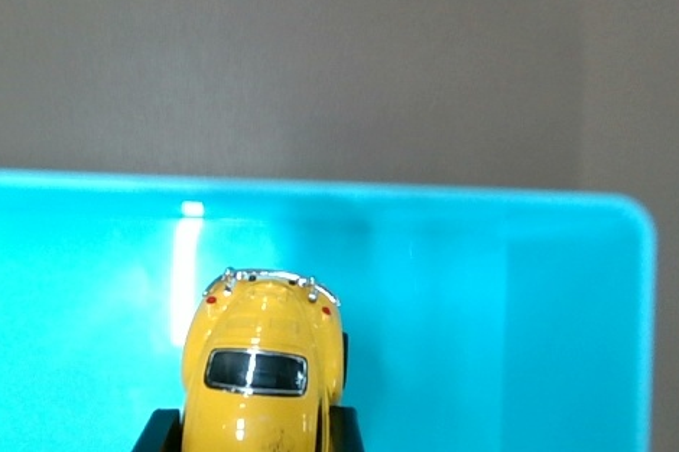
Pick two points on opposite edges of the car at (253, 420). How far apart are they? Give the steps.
Actual size ≈ 3.8 cm
Opposite edges: (182, 416), (331, 426)
Size in the image = √((331 − 182)² + (426 − 416)²) = 149 px
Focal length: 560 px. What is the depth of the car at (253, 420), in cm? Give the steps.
Distance = focal length × actual size / size in the image = 560 × 3.8 / 149 = 14.3 cm
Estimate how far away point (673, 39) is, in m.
0.277
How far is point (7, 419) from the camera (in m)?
0.278
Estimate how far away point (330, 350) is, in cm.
15.4
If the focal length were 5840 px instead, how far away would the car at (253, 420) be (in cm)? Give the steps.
Distance = focal length × actual size / size in the image = 5840 × 3.8 / 149 = 148.9 cm
